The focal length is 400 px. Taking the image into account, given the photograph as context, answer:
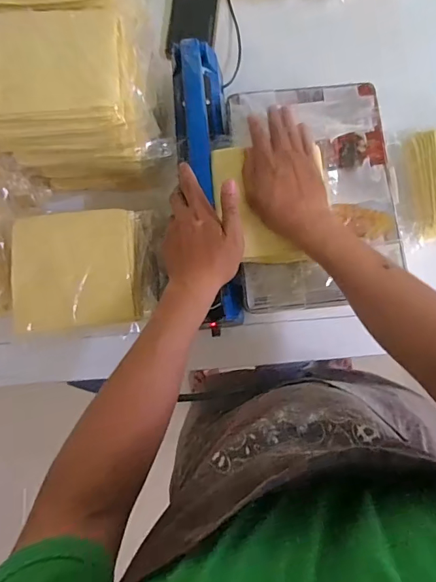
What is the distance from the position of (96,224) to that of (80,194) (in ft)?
0.465

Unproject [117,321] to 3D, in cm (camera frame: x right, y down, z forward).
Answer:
(-11.8, 3.2, 52.4)

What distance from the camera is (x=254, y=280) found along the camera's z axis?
1.675 feet

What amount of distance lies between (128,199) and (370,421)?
46.5cm

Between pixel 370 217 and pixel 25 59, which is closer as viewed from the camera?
pixel 25 59

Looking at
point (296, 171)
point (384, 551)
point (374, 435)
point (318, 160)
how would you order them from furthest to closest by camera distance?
point (318, 160) → point (296, 171) → point (374, 435) → point (384, 551)

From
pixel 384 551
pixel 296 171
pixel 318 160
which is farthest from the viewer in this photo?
pixel 318 160

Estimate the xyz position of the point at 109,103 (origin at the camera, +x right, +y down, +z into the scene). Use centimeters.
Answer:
(-11.3, -20.1, 42.2)

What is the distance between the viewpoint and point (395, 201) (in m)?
0.505

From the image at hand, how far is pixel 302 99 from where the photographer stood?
1.718 feet

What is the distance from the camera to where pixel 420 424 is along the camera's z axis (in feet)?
1.684

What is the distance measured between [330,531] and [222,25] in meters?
0.699

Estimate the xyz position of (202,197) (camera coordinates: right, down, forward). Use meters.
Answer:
(-0.016, -0.111, 0.460)

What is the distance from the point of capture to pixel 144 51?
0.495 metres

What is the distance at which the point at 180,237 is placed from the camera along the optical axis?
1.503ft

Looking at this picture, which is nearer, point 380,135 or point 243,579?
point 243,579

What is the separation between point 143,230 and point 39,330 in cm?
16.3

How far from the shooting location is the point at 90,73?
41.2 centimetres

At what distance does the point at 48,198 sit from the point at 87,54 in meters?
0.257

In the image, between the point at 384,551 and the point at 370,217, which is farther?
the point at 370,217

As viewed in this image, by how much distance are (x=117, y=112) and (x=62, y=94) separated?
0.197 ft

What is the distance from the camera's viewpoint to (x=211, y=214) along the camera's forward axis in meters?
0.448

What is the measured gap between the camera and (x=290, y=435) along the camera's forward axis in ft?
1.270
